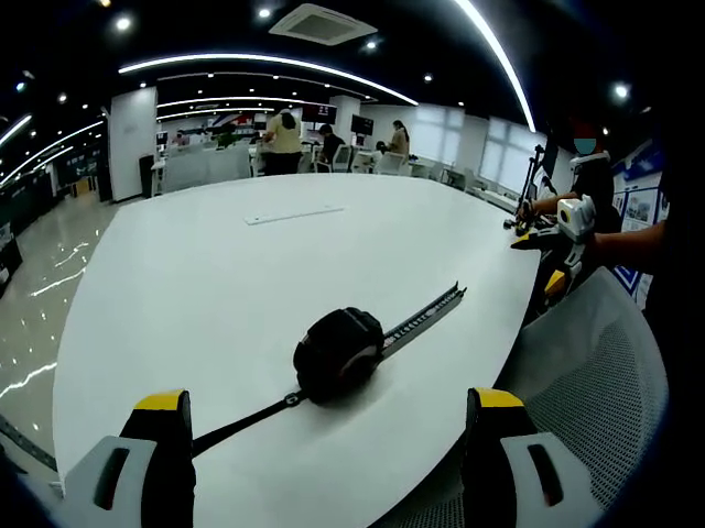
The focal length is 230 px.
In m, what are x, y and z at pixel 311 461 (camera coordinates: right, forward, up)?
(-0.025, 0.156, -0.158)

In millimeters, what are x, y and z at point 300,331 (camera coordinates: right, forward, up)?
(-49, 283, -65)

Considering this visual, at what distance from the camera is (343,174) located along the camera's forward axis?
1.277 metres

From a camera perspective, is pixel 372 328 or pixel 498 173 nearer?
pixel 372 328

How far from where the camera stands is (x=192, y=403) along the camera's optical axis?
0.177 m

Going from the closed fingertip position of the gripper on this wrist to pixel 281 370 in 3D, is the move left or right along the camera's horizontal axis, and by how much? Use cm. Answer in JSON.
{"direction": "left", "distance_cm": 6.6}

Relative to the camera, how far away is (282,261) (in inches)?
16.29

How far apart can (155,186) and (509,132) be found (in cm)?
710.4

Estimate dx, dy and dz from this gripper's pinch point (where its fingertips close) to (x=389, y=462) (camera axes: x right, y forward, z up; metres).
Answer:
(0.041, 0.044, -0.107)

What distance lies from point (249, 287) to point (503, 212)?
1.666 meters

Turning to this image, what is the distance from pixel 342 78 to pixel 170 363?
22.293ft

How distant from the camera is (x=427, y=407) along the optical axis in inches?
8.26

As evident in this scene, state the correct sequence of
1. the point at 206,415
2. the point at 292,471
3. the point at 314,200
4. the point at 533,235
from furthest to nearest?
the point at 314,200 → the point at 533,235 → the point at 206,415 → the point at 292,471

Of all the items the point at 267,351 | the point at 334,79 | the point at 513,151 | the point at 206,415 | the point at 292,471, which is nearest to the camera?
the point at 292,471

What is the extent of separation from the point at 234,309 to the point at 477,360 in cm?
34.3

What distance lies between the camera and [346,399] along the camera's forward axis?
0.214 metres

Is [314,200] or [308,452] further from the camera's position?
[314,200]

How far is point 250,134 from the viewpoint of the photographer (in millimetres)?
4843

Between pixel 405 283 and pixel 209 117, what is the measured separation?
747.6 cm

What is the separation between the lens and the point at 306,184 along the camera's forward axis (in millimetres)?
959

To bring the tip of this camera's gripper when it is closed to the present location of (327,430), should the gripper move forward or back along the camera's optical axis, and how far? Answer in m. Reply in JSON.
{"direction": "forward", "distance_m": 0.068}

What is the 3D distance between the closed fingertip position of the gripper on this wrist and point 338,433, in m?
0.108

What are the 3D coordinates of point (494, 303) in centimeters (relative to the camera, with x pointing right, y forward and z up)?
(30.2, 38.3, -4.7)

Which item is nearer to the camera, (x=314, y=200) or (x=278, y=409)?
(x=278, y=409)

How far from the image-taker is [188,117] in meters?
4.376

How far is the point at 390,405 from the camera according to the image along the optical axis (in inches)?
8.32

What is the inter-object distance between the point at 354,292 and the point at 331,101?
775.0 centimetres
